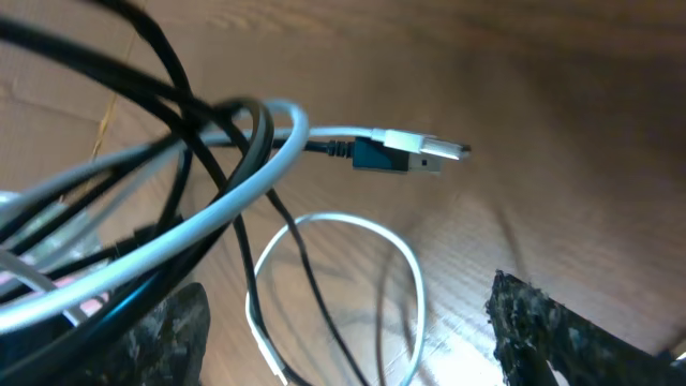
(1) Taking 20 inches as the threshold, is the spot at (56, 25) beyond it from the camera?
Solution: Yes
(2) The spot at (214, 321) — depth in inches?
Solution: ~14.5 inches
(3) Distance from camera to the spot at (208, 55): does it exceed 40 inches?
Solution: No
(4) The spot at (625, 174) — depth in inches?
Solution: ~6.3 inches
(5) Measure the straight-line distance from the spot at (208, 55) to the spot at (154, 298). Use inches.
Solution: ~19.6 inches
(6) Check whether the spot at (465, 65) lies at a greater depth than the spot at (154, 298).
Solution: Yes
(7) Now find how far the spot at (214, 321) is from the spot at (465, 65). Use inches.
Solution: ~13.3 inches
